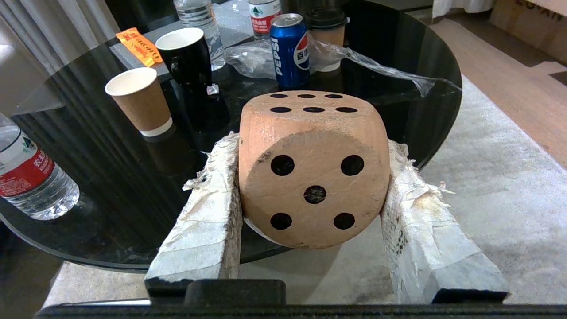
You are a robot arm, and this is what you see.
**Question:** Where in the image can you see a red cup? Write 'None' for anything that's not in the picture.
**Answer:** None

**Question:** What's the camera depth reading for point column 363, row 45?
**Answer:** 642 mm.

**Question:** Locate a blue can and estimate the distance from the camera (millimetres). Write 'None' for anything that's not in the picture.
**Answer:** column 290, row 49, 502 mm

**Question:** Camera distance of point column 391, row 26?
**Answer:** 689 mm.

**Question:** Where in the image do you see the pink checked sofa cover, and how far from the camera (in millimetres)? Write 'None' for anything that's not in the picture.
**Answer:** None

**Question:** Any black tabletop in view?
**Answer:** Yep.

